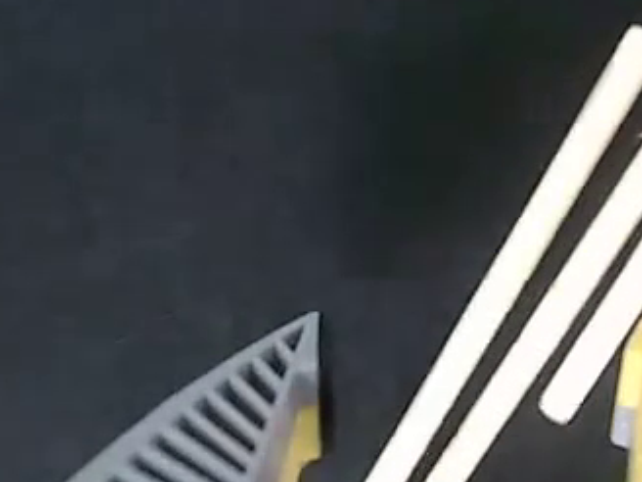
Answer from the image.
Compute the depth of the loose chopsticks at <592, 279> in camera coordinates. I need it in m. 0.14 meters
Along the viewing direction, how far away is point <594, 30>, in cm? 13 centimeters
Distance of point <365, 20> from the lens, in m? 0.14 meters
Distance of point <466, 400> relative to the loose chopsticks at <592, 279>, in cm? 3 centimeters
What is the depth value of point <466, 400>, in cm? 15 centimeters
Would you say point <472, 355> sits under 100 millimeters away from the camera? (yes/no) no
